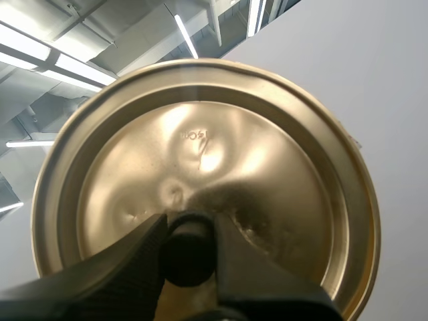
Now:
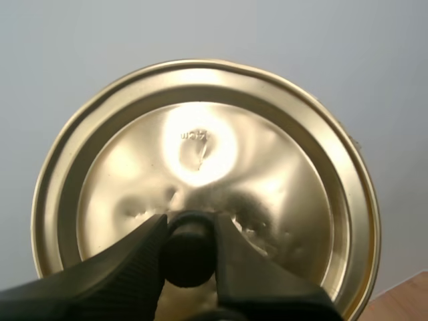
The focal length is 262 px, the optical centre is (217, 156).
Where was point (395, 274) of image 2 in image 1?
out of view
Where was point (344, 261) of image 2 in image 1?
moved
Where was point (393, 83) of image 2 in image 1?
out of view
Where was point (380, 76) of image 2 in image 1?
out of view
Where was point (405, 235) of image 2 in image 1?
out of view
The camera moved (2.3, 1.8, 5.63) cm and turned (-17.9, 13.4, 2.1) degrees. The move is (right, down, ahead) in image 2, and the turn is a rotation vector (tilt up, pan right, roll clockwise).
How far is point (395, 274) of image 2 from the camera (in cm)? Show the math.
In image 1: out of view, so can't triangulate
Depth by eye ≈ 53.7 cm
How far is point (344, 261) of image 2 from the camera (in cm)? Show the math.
In image 1: it moved, so can't triangulate
Depth by eye ≈ 12.7 cm
